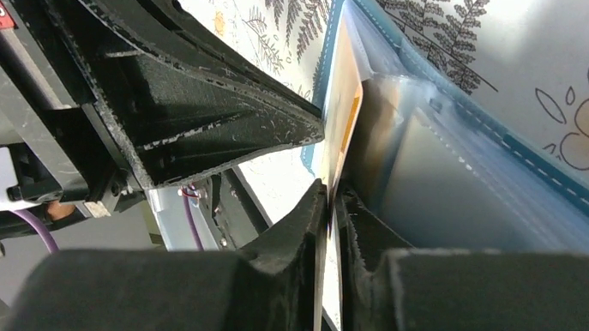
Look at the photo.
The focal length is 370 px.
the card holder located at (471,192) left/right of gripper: right
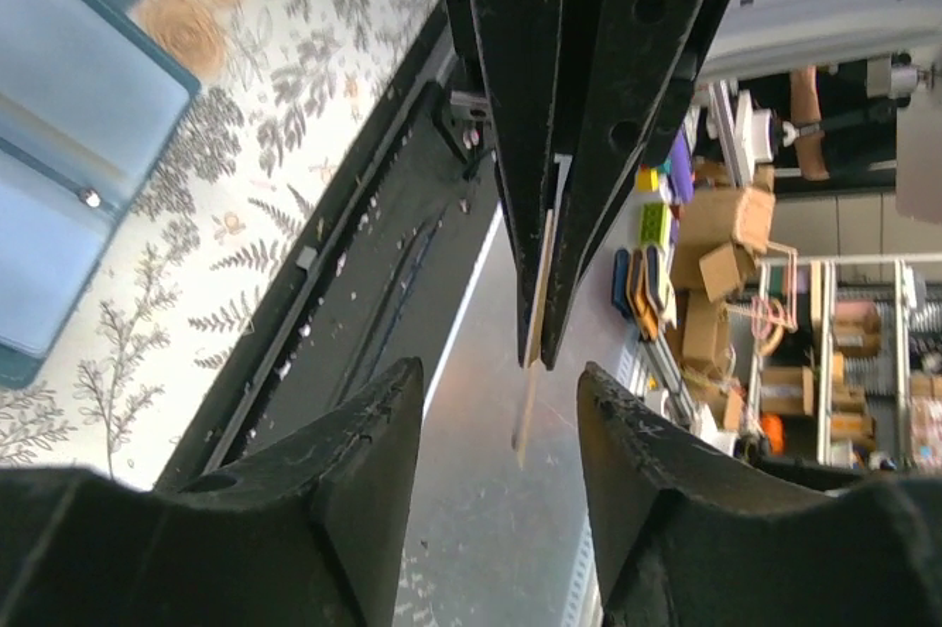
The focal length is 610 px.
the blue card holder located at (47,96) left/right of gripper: left
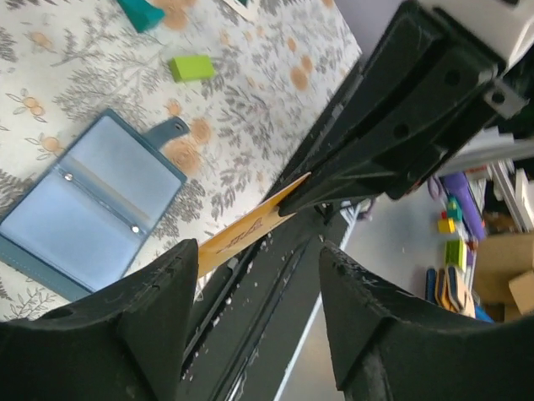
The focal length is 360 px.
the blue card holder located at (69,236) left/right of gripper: left
